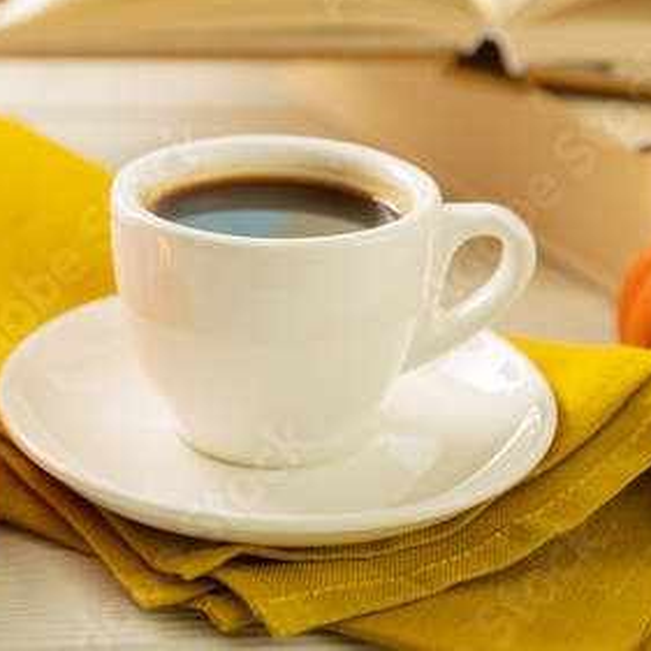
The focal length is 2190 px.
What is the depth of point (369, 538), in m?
0.511
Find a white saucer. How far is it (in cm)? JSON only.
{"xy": [286, 506], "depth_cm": 52.3}
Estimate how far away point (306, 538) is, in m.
0.506
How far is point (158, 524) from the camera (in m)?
0.511
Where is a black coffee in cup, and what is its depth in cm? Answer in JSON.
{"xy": [272, 207], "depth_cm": 56.2}
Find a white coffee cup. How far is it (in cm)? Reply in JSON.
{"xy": [297, 297], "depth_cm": 51.6}
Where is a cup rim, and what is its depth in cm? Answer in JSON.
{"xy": [242, 144], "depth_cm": 57.1}
